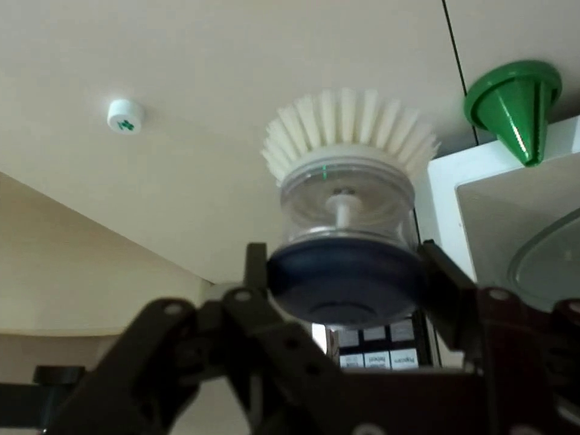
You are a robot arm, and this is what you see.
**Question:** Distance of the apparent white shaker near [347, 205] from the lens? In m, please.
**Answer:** 0.155 m

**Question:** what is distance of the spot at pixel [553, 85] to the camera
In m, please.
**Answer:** 0.350 m

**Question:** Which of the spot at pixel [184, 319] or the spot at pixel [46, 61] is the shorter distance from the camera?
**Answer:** The spot at pixel [184, 319]

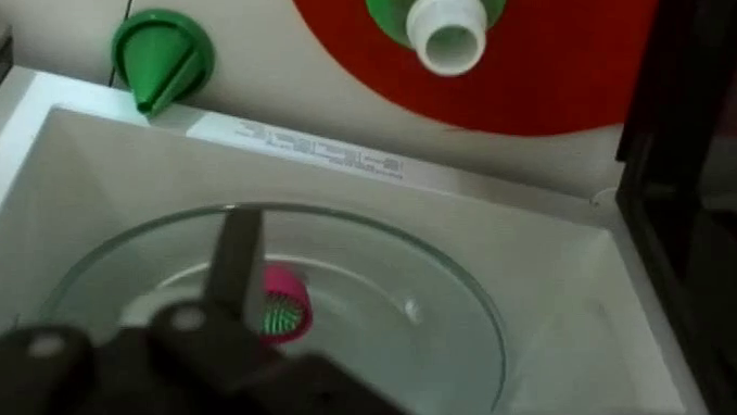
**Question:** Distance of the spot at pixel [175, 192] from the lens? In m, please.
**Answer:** 0.550 m

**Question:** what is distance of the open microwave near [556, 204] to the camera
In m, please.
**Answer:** 0.598 m

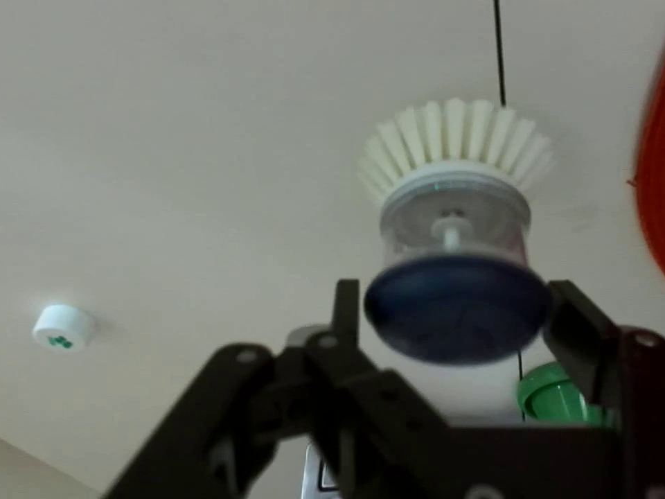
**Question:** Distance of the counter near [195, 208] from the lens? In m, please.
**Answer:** 0.243 m

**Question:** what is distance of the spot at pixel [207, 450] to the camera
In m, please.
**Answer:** 0.087 m

